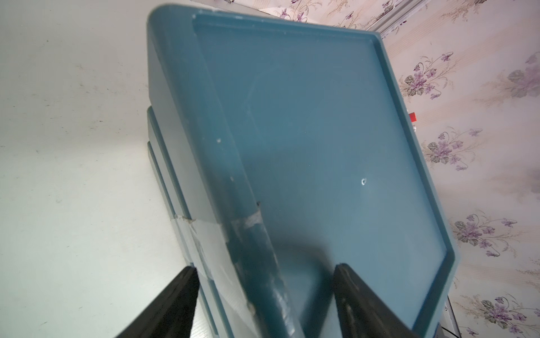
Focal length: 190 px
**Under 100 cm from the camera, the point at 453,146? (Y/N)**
Y

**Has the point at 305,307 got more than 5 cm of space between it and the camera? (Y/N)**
Y

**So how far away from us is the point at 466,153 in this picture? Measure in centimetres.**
Around 55.4 cm

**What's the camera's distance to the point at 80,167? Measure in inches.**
Around 8.7 in

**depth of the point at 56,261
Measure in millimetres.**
Around 198 mm

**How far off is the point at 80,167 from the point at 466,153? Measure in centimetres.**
Around 87.3 cm

